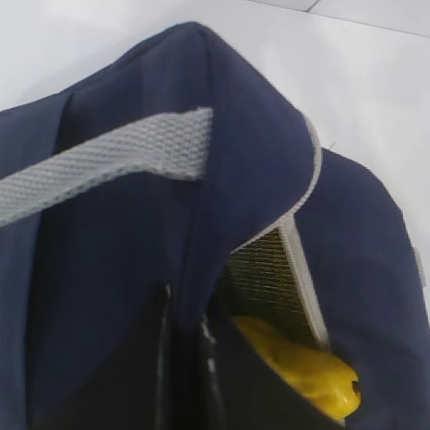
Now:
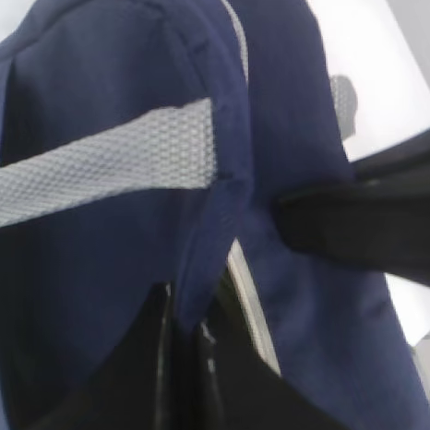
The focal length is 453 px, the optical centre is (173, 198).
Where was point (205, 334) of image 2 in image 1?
on the gripper
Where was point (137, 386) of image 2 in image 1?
on the gripper
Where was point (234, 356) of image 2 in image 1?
on the gripper
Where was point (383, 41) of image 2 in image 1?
out of view
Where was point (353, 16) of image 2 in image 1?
out of view
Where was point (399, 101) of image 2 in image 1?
out of view
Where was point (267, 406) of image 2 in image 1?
on the gripper
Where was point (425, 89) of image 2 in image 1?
out of view
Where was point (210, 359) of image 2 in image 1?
on the gripper
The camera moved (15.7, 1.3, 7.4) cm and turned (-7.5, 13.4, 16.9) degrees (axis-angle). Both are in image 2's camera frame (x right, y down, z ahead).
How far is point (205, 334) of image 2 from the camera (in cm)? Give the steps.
Match in image 1: it moves with the camera, so can't triangulate
Estimated depth: about 9.0 cm
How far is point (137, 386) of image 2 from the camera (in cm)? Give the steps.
Match in image 1: it moves with the camera, so can't triangulate
Estimated depth: about 7.3 cm
